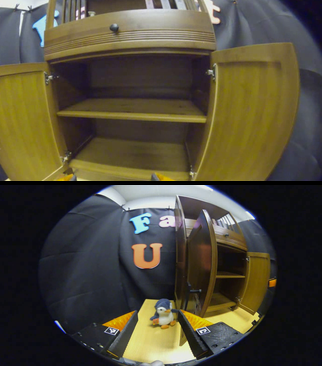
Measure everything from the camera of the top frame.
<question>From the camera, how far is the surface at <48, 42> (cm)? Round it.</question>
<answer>About 39 centimetres</answer>
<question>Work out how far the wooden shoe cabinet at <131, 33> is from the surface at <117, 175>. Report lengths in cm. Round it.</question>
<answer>About 59 centimetres</answer>
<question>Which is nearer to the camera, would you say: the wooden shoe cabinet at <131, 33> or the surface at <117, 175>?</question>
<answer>The wooden shoe cabinet at <131, 33></answer>
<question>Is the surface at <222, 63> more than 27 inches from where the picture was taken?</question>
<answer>Nope</answer>
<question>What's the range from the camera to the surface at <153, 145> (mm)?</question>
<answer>About 771 millimetres</answer>
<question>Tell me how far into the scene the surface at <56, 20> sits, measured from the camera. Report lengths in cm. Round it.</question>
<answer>About 55 centimetres</answer>
